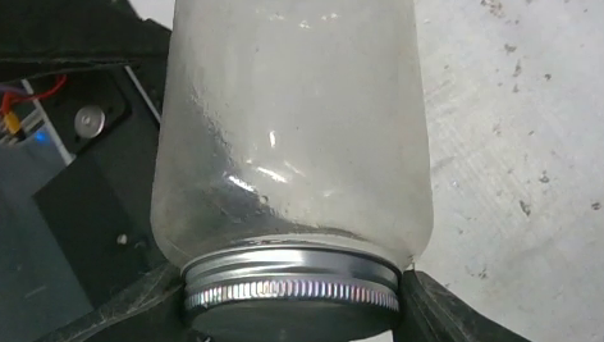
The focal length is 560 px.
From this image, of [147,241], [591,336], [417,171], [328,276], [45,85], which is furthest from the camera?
[45,85]

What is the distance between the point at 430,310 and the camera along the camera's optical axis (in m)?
0.107

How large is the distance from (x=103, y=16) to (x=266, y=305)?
0.413 feet

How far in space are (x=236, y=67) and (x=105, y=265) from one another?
380mm

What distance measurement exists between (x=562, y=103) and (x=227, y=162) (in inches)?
13.00

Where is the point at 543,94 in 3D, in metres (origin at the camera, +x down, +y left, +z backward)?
(-0.053, -0.167, -0.388)

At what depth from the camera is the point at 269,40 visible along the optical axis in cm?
12.8

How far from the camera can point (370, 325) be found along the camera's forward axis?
126 mm

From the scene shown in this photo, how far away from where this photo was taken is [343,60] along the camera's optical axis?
12.8 cm

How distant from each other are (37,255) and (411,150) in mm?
443

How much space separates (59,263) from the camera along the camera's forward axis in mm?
476

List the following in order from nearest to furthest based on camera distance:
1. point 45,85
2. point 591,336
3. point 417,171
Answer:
point 417,171, point 591,336, point 45,85

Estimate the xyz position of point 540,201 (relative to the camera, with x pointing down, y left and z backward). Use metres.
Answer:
(0.021, -0.163, -0.377)

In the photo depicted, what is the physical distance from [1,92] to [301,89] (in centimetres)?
47.0

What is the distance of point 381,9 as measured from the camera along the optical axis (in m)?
0.139

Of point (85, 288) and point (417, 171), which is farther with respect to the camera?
point (85, 288)

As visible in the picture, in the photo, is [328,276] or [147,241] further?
[147,241]

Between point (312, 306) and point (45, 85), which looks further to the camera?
point (45, 85)

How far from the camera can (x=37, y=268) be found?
48.1 centimetres

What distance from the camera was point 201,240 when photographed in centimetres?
12.0

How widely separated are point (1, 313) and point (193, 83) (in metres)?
0.450

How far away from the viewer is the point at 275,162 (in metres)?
0.117

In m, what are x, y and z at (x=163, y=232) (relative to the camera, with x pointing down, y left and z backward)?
(0.014, 0.032, -0.129)
